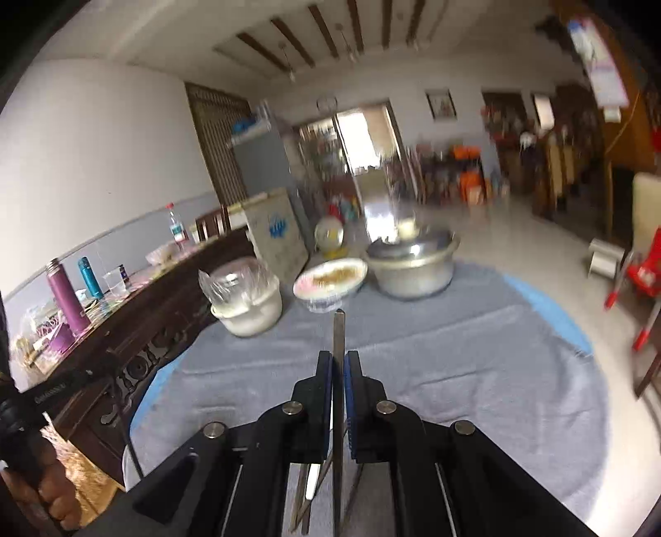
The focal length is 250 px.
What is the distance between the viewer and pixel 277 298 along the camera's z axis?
1.936 feet

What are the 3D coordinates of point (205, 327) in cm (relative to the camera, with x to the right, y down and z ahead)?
(-40.7, 11.4, 72.2)

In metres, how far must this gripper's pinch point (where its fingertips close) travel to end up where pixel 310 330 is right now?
0.402

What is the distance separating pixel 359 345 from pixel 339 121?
15.410 feet

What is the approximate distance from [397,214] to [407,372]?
3793 millimetres

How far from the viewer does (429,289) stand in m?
0.489

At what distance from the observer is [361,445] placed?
0.069m

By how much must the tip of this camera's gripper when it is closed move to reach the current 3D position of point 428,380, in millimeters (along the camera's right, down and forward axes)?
(130, 89, 195)

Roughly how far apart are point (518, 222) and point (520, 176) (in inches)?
75.61

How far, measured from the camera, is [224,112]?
8.271 feet

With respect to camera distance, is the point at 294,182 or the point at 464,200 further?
the point at 464,200

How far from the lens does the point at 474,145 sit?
11.676ft

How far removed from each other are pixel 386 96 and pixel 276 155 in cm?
261.1

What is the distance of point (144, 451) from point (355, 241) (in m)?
3.018

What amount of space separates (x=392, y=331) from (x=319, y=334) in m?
0.147

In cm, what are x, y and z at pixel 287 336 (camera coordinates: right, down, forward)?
(-10.1, 9.6, 53.0)

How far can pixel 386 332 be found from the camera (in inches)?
17.61

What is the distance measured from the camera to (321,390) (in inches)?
3.74

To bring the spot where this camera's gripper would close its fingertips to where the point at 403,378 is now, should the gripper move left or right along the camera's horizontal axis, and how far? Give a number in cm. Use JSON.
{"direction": "right", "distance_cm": 9.7}

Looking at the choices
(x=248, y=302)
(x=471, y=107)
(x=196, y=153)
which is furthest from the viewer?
(x=471, y=107)

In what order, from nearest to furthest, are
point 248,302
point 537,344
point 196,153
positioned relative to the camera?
point 537,344, point 248,302, point 196,153

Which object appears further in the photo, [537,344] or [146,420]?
[146,420]

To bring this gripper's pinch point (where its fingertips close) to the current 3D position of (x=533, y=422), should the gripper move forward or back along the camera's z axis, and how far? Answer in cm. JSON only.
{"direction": "forward", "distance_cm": 7.1}

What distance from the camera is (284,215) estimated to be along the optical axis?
8.021 ft

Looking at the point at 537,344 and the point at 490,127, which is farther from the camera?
the point at 490,127

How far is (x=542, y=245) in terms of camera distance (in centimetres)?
169.7

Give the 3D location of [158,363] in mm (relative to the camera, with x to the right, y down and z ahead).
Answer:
(-455, 187, 522)
